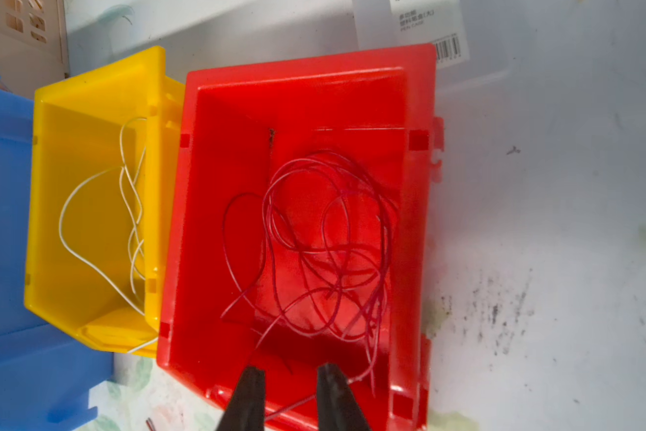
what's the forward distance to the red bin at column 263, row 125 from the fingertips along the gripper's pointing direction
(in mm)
157 millimeters more.
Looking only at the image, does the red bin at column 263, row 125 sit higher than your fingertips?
Yes.
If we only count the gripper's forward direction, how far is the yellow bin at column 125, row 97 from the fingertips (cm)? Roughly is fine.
Estimated 17 centimeters.
